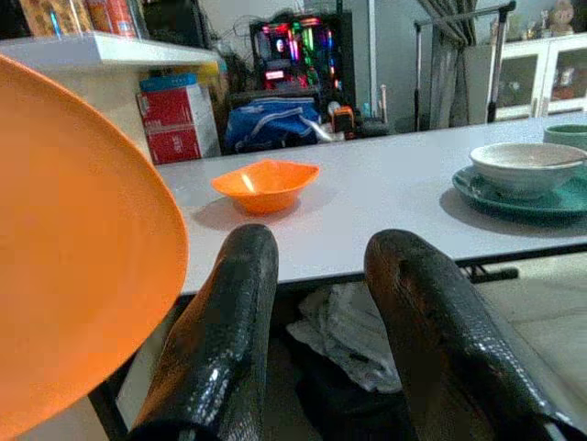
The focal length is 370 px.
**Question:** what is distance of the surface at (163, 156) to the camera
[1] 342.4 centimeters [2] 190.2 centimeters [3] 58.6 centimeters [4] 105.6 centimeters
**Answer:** 4

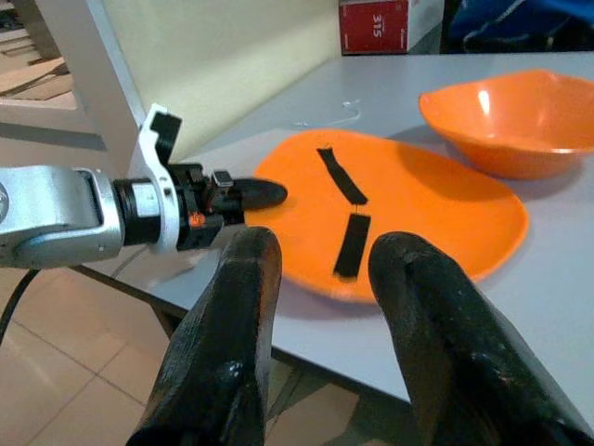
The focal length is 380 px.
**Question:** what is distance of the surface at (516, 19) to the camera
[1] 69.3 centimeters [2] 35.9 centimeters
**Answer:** 1

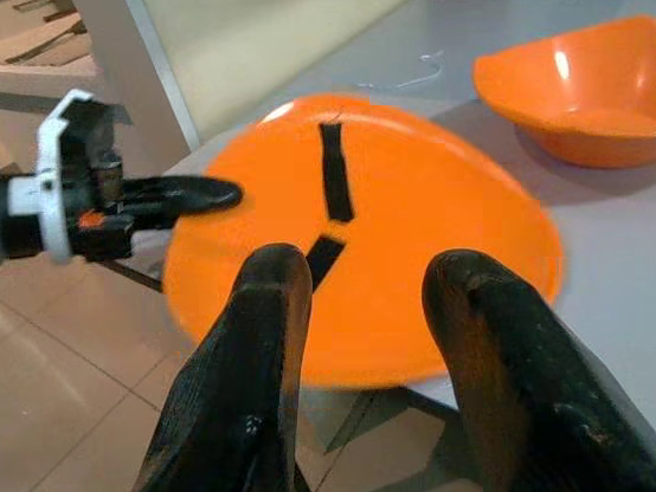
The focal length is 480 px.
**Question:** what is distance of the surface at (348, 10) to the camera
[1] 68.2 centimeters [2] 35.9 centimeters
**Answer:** 1

